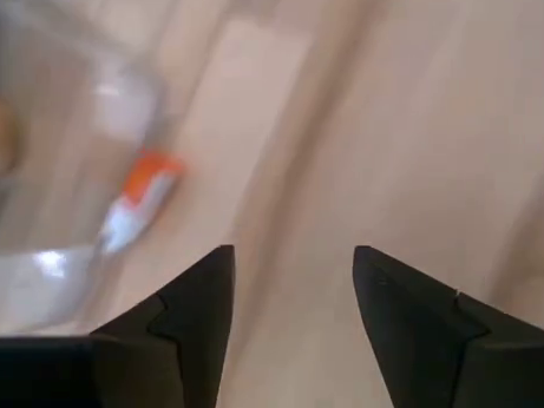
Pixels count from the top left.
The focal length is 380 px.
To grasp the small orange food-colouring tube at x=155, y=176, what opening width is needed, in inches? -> 0.7 in
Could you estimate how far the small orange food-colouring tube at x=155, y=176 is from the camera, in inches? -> 6.8 in
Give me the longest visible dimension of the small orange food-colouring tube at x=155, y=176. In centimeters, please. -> 5.7 cm
